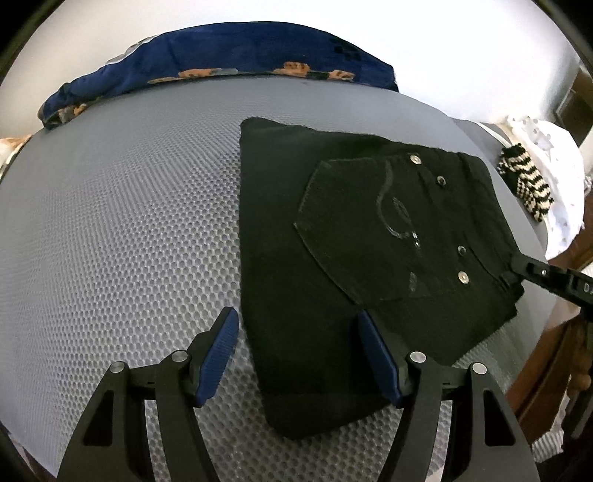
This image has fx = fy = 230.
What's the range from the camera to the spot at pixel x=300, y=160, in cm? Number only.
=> 16.3
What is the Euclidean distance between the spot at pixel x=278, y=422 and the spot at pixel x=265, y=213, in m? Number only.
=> 0.129
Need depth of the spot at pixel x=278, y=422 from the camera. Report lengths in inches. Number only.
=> 4.0
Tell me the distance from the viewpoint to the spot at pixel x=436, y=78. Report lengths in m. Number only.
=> 0.430
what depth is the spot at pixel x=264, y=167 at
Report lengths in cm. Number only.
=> 15.9
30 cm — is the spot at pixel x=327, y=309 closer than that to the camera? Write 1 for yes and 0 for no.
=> 1
